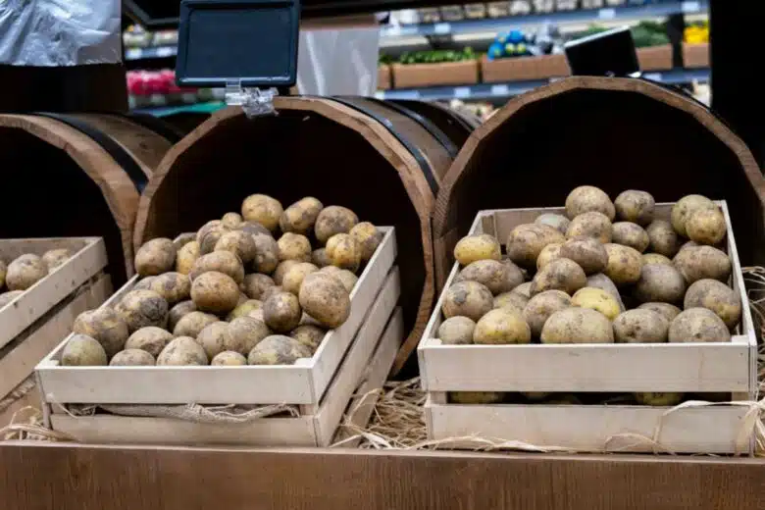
**Question:** Would you say the white wooden crate near (591, 378) is wider than 0.2 m? Yes or no?
**Answer:** yes

**Question:** Determine the physical width of the wooden barrel near (318, 168).
**Answer:** 0.44 m

**Question:** How long would the pile of potato near (234, 291) be if I held it up to a ruler?
**Answer:** 0.45 m

**Question:** What would the wooden crate near (235, 383) measure tip to tip?
**Answer:** 0.43 m

**Question:** I need to know which of the wooden barrel near (318, 168) and the dirty potato near (492, 275) is farther from the camera.
**Answer:** the wooden barrel

**Question:** length the potato near (577, 327) please
**Answer:** 0.08 m

